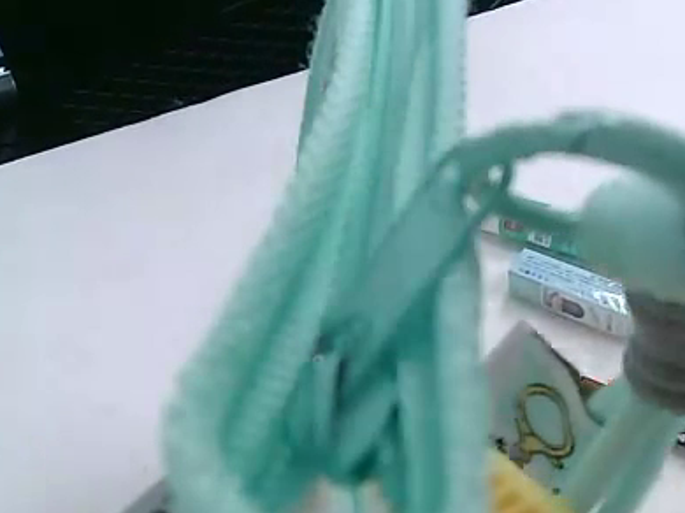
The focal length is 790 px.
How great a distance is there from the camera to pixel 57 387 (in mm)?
358

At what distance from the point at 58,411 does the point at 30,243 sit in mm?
125

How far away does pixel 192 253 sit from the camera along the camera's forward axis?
0.401 metres

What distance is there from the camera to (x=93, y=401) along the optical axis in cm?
34.7

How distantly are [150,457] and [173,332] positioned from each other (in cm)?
6.4

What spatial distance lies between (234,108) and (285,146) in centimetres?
5.8

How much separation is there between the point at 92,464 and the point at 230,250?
12.2cm

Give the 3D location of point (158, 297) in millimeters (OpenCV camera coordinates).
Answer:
(-87, 20, 384)

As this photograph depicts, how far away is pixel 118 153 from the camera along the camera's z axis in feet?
1.574

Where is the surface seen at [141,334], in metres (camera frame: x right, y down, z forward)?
(-0.092, 0.036, 0.370)

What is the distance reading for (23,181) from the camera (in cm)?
48.0

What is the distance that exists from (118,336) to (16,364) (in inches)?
1.88

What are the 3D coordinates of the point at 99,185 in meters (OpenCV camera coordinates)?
(-0.138, -0.041, 0.461)

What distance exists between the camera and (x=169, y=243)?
0.412 meters

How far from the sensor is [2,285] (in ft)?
1.369

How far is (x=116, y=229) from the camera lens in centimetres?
43.0

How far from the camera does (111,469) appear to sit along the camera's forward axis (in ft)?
1.049
